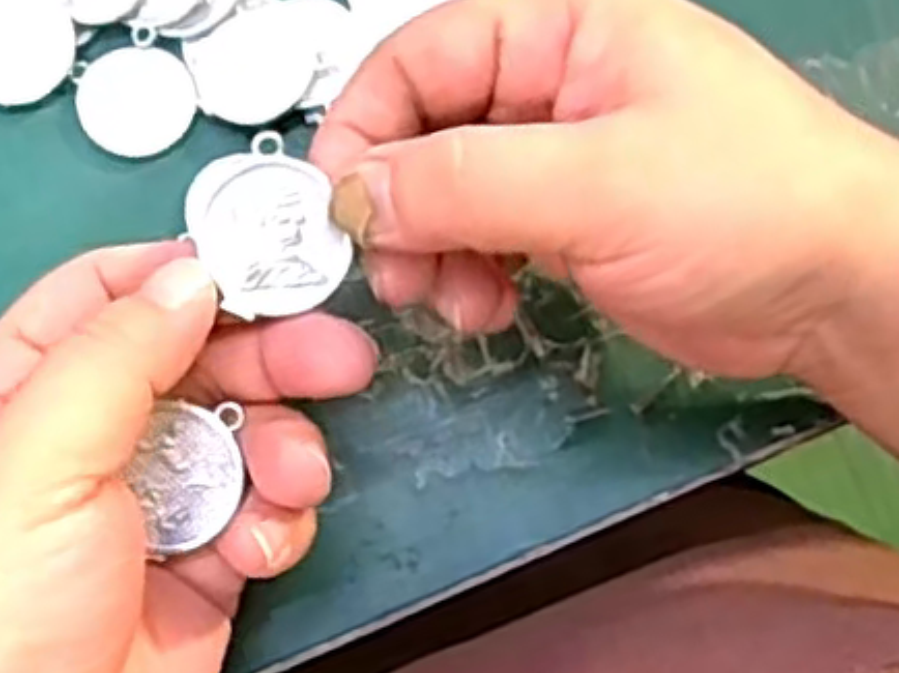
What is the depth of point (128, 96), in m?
0.305
